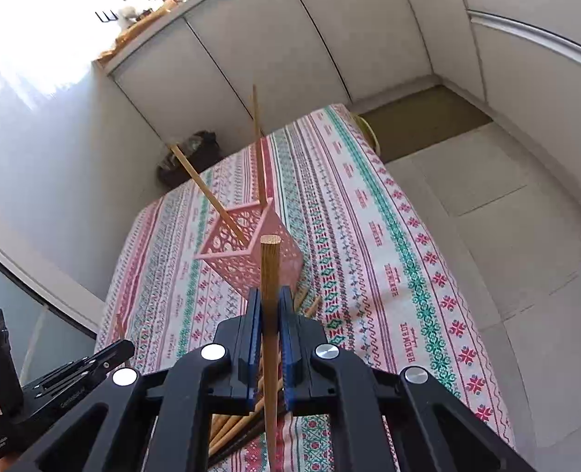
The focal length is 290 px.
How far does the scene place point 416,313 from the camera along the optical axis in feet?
0.826

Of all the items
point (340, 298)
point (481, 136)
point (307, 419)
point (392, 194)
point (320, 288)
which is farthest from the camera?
point (481, 136)

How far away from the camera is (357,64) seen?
3.185 feet

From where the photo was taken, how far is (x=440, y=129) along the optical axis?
0.870 metres

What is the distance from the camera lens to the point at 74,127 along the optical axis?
0.671m

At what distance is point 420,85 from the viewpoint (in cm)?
103.7

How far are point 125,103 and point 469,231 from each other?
1.297 metres

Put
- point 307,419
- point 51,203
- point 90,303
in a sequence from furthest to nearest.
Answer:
point 51,203, point 90,303, point 307,419

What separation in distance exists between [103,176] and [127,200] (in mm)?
119

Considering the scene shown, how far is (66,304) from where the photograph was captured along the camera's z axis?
1.401 ft

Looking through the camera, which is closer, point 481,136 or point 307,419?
point 307,419

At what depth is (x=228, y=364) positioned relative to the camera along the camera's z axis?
0.071 m

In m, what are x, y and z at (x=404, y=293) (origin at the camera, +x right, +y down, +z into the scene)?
(0.117, 0.058, 0.271)

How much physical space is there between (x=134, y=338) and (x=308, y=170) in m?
0.424

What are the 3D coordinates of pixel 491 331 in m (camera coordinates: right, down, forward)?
(0.408, 0.193, 0.446)

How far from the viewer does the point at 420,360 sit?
0.726ft

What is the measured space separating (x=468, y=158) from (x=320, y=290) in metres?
0.721

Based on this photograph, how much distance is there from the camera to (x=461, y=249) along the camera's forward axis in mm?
590

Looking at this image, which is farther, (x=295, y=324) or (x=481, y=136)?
(x=481, y=136)

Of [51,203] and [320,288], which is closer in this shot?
[320,288]

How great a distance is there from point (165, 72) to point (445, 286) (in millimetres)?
1165

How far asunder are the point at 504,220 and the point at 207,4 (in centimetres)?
117.0

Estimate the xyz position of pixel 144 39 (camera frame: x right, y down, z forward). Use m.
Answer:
(-0.548, -0.757, 0.796)
